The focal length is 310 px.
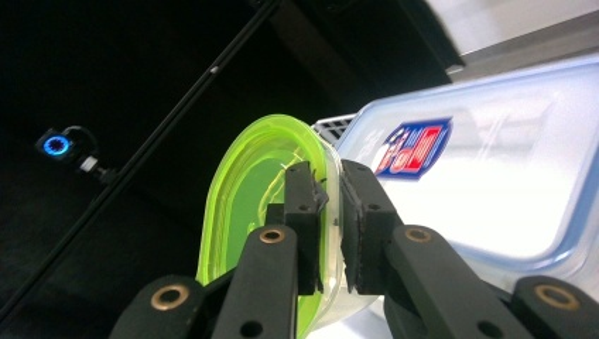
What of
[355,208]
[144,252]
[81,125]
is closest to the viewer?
[355,208]

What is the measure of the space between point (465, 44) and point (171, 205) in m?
1.69

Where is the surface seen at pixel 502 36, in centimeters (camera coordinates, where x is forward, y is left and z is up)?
(152.4, -101.7, 66.7)

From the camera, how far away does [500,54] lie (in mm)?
1604

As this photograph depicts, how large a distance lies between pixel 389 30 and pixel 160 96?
94.3 centimetres

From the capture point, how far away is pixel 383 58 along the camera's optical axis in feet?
4.56

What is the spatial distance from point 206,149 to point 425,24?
128.9cm

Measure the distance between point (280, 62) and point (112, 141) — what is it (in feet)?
2.39

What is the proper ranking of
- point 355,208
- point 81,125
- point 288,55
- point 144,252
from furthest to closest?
point 288,55 > point 144,252 > point 81,125 > point 355,208

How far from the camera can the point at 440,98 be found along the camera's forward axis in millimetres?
222

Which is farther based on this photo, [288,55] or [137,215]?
[288,55]

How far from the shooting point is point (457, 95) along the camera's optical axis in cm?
21.1

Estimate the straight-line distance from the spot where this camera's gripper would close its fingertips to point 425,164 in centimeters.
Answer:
10.5

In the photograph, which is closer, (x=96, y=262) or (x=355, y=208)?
(x=355, y=208)

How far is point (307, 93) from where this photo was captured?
1419 mm

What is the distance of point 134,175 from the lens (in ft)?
3.41

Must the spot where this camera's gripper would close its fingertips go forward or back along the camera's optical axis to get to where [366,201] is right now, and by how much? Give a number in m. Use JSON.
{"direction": "back", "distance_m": 0.030}

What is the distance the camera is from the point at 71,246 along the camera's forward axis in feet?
3.19

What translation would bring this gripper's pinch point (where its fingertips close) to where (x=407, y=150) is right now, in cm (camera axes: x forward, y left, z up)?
(9.8, -6.6, 1.9)

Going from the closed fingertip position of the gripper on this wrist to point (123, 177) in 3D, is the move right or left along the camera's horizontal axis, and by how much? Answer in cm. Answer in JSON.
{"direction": "left", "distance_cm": 59.0}

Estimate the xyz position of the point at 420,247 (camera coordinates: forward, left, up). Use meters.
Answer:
(0.066, -0.026, -0.017)

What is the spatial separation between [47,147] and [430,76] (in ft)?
4.82

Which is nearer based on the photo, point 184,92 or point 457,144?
point 457,144

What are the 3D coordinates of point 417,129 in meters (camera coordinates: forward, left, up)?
(0.218, -0.084, 0.028)

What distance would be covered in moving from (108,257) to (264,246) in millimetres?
1217

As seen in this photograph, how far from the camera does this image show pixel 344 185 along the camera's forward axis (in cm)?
9.7

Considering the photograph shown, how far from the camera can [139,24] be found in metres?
1.07
